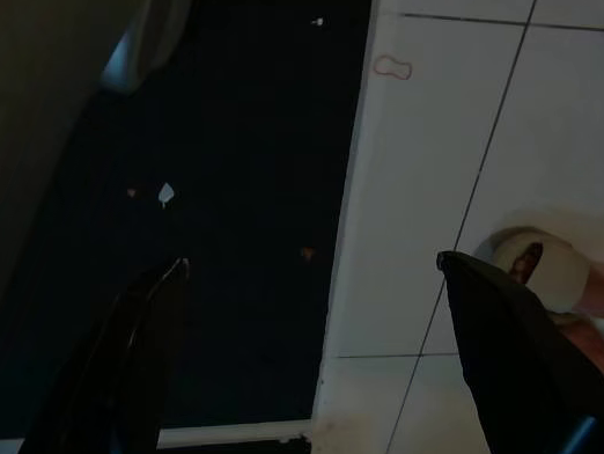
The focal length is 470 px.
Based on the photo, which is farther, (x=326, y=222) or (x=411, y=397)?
(x=411, y=397)

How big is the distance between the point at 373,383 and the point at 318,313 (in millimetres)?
214

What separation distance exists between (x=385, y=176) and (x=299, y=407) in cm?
50.1

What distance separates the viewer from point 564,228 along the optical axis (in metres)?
0.790

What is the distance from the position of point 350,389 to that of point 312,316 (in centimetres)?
20.3

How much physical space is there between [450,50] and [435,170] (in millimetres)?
172

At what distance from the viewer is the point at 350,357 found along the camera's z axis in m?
0.876

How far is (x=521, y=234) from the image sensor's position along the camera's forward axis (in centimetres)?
77.8

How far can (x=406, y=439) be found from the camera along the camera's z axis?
101.2cm

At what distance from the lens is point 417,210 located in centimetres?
73.4

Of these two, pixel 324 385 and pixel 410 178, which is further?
pixel 324 385

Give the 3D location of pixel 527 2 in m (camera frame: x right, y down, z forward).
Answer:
(0.294, -0.293, 0.614)

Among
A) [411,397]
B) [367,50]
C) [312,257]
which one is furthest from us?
[411,397]

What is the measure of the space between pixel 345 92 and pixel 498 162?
26.7 centimetres

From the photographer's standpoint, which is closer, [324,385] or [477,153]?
[477,153]

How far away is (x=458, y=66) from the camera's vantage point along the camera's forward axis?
2.091ft

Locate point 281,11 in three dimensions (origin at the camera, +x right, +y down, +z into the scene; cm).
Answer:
(-2.5, -26.5, 56.3)

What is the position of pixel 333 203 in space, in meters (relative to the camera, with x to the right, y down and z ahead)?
(0.047, -0.036, 0.706)

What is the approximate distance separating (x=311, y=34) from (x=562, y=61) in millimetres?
358

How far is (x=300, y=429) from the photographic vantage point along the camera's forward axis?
0.961m

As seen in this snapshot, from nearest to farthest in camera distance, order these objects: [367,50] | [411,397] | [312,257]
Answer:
[367,50] < [312,257] < [411,397]

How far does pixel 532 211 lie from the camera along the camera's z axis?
769 millimetres

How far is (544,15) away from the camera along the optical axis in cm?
62.5
